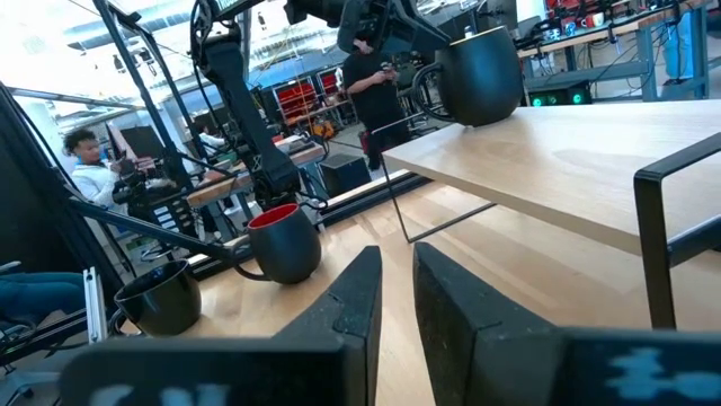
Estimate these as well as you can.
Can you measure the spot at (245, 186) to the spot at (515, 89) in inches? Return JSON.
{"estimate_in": 76.1}
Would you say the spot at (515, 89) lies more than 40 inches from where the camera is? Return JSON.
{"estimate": false}
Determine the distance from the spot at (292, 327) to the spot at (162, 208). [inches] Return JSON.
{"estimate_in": 98.6}
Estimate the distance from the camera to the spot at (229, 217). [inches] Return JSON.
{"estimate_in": 98.1}
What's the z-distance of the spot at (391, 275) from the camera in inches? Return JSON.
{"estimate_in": 19.6}
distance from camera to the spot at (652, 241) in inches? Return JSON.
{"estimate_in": 6.0}
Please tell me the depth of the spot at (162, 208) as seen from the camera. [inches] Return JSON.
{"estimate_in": 88.8}
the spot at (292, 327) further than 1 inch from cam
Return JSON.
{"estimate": true}
